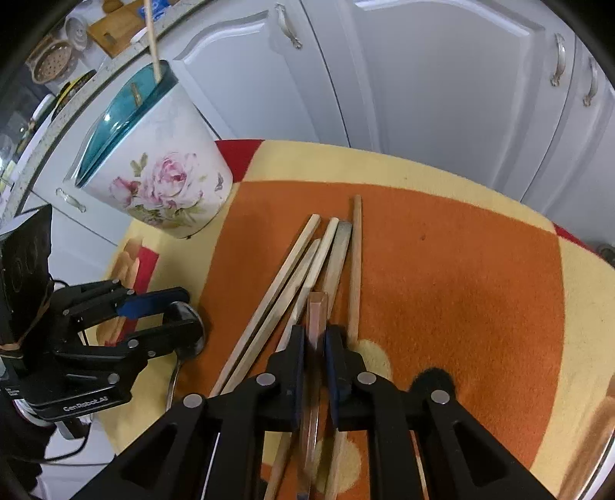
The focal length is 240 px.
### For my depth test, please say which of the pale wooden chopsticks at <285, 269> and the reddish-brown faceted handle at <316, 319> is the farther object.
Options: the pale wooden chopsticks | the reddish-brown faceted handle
the pale wooden chopsticks

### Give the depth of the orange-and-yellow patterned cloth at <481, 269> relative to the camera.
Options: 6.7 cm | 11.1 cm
11.1 cm

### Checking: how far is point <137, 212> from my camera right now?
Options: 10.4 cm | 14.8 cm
14.8 cm

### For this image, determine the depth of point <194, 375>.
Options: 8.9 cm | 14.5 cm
14.5 cm

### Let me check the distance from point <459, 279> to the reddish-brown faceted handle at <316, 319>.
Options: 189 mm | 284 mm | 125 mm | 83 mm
83 mm

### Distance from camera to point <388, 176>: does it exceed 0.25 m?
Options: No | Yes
No

